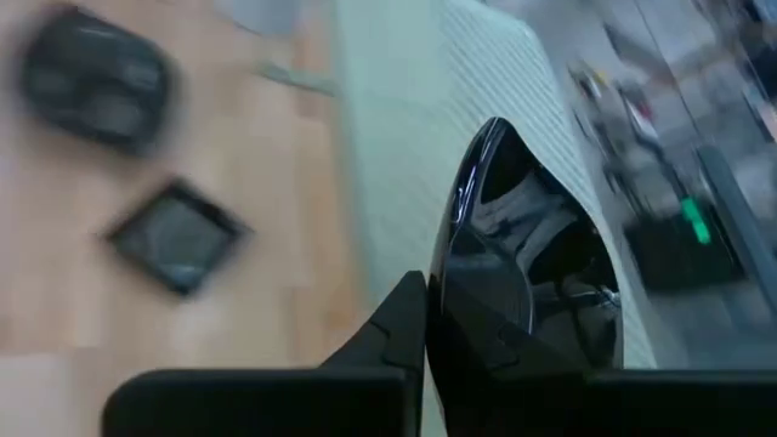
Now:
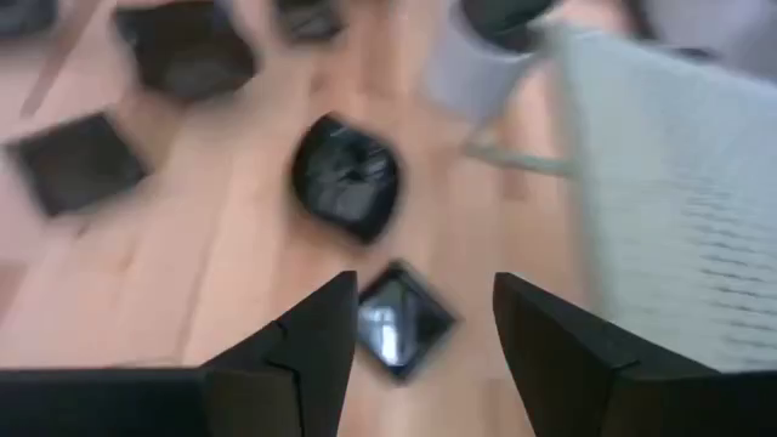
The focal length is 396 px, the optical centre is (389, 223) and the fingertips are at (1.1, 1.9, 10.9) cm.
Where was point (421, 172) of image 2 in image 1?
[204, 84]
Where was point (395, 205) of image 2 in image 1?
[167, 116]
